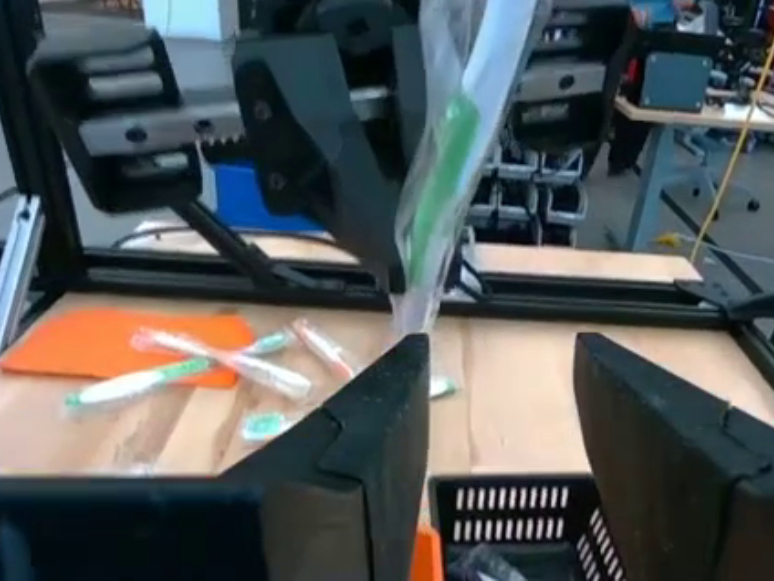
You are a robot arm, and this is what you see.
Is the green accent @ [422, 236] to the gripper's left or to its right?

Left.

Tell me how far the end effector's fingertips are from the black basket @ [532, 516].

Around 31.6 centimeters.

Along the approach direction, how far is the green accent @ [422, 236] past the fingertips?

Around 2.4 centimeters.

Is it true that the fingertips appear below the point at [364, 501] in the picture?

No.

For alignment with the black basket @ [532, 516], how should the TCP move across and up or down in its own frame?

Right: 4.7 centimeters, down: 23.7 centimeters.

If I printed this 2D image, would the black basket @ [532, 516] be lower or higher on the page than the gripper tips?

Lower.

